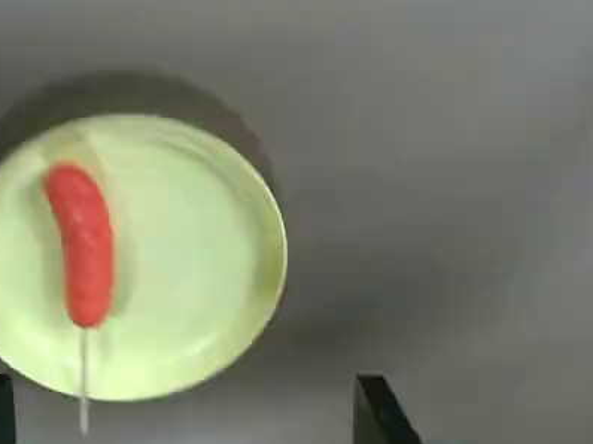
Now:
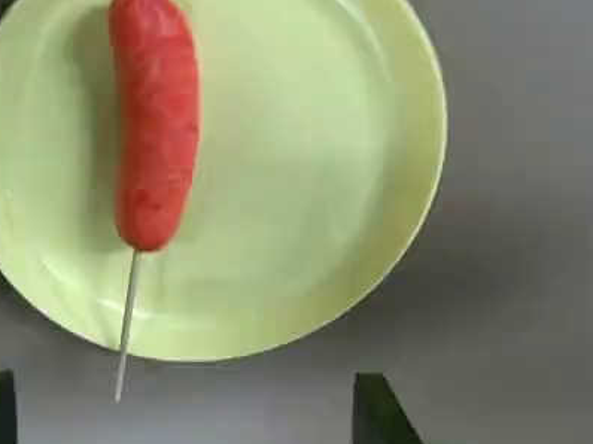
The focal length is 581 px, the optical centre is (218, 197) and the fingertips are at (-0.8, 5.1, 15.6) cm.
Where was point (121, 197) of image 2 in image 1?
[67, 294]
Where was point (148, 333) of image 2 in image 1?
[101, 381]
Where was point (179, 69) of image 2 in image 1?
[95, 214]
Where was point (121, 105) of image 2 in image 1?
[60, 237]
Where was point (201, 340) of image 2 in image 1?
[141, 384]
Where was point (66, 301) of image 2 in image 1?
[39, 364]
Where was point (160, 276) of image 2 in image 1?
[106, 341]
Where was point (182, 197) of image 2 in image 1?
[107, 292]
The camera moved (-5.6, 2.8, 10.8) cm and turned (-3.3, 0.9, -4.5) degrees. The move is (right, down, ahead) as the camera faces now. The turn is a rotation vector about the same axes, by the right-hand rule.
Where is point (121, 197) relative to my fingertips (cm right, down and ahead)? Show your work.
In image 1: (67, 294)
Lens distortion: small
Corrected for the turn = (67, 294) rotated by (3.3, -0.9, 4.5) degrees = (53, 248)
Shift in x = 53 - 121 = -68 px
Pixels from centre = 53 - 218 = -165 px
Depth = (focal length * move right - pixels from centre * move ahead) / shift = (581 * (-5.6) - (-165) * 10.8) / (-68) = (-3253.6 - (-1782)) / (-68) = -1471.6 / (-68) = 21.6 cm
Right of the camera = (x - centre x) * depth / focal length = (121 - 218) * 21.6 / 581 = -3.6 cm
Down from the camera = (y - centre y) * depth / focal length = (197 - 197) * 21.6 / 581 = 0.0 cm
Offset = (right, down, depth) - fingertips = (-3.6, 0.0, 21.6) - (-0.8, 5.1, 15.6) = (-2.8, -5.1, 6.0) cm
Between the fingers? no
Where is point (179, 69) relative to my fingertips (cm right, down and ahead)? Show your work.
In image 1: (95, 214)
Lens distortion: small
Corrected for the turn = (95, 214) rotated by (3.3, -0.9, 4.5) degrees = (86, 170)
Shift in y = 170 - 69 = 101 px
Pixels from centre = 170 - 197 = -27 px
Depth = (focal length * move down - pixels from centre * move ahead) / shift = (581 * 2.8 - (-27) * 10.8) / 101 = (1626.8 - (-291.6)) / 101 = 1918.4 / 101 = 19.0 cm
Right of the camera = (x - centre x) * depth / focal length = (179 - 218) * 19.0 / 581 = -1.3 cm
Down from the camera = (y - centre y) * depth / focal length = (69 - 197) * 19.0 / 581 = -4.2 cm
Offset = (right, down, depth) - fingertips = (-1.3, -4.2, 19.0) - (-0.8, 5.1, 15.6) = (-0.5, -9.3, 3.4) cm
Between the fingers? no
